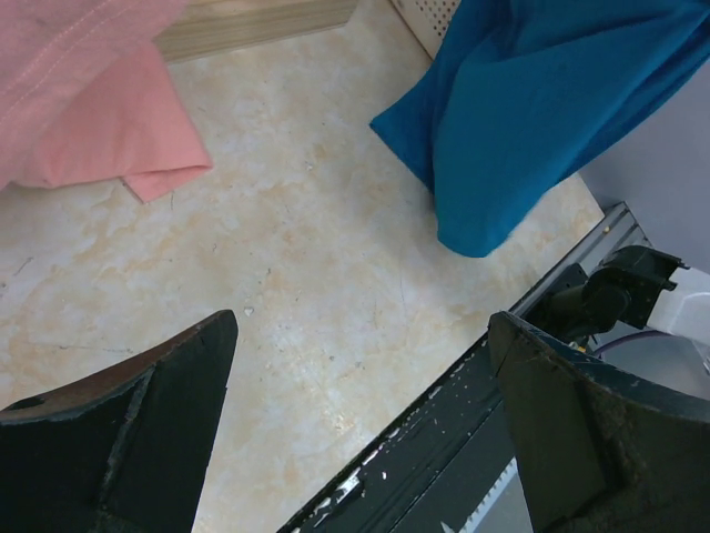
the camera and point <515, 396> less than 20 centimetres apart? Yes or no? Yes
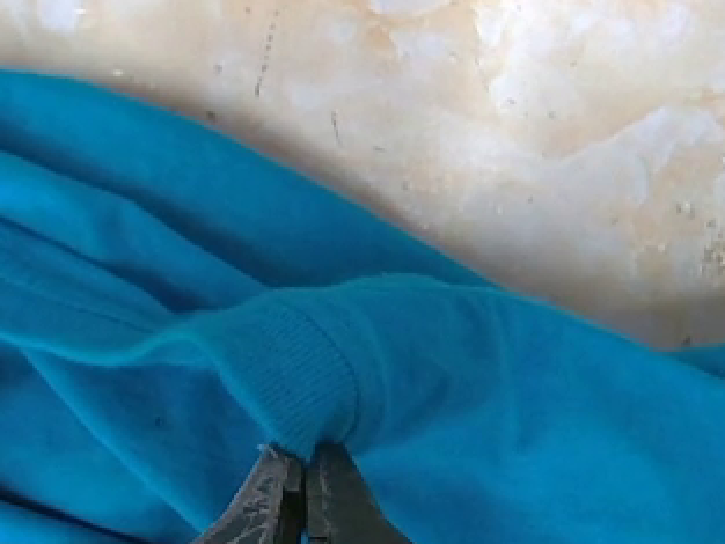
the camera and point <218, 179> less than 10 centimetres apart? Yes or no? No
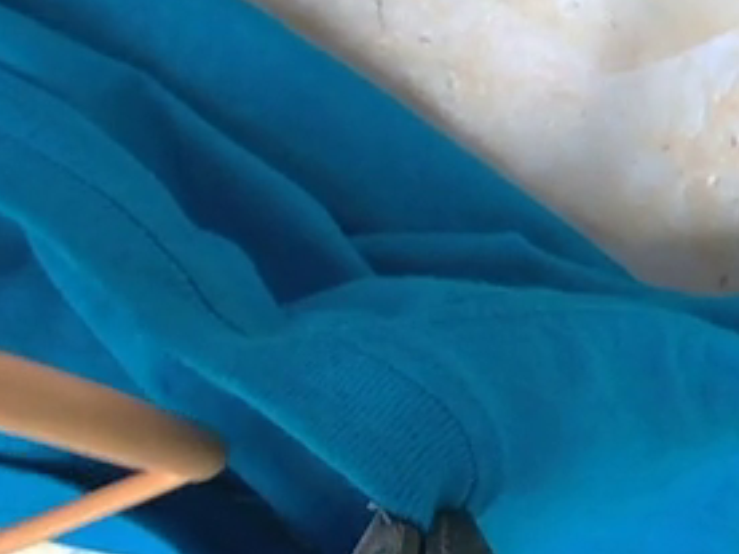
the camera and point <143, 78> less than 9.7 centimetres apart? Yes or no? No
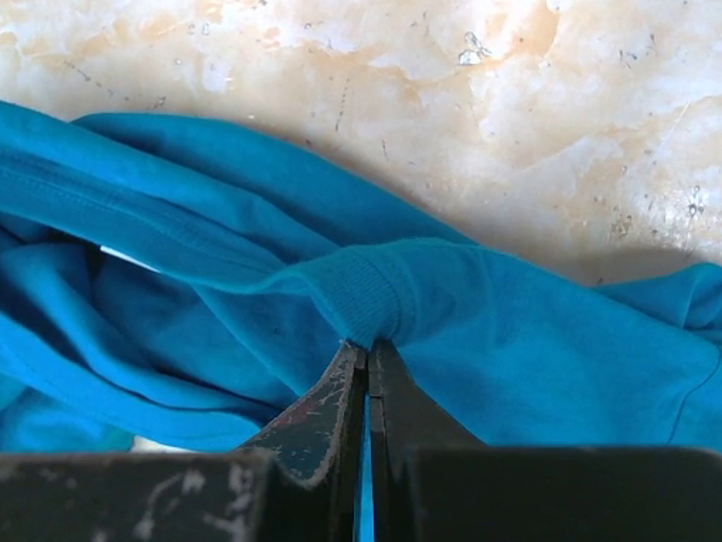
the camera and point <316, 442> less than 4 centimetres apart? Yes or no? No
